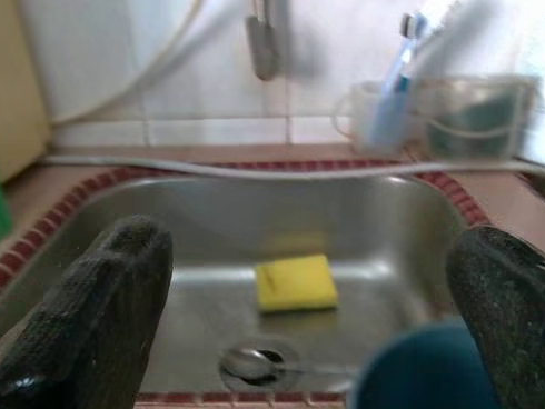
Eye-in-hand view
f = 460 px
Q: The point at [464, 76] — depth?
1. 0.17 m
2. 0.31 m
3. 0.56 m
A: 3
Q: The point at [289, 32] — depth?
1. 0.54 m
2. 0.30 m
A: 1
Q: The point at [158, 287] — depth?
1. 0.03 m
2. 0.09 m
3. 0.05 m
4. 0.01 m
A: 2
